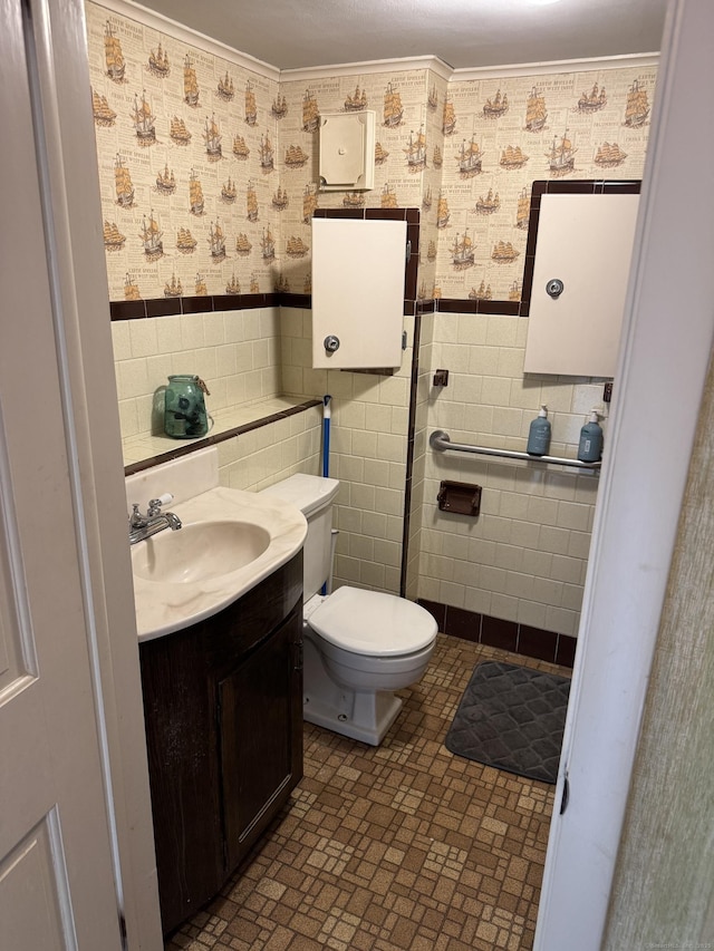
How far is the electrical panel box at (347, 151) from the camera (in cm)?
249.4
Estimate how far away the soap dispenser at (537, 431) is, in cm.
266.8
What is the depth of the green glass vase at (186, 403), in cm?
215.6
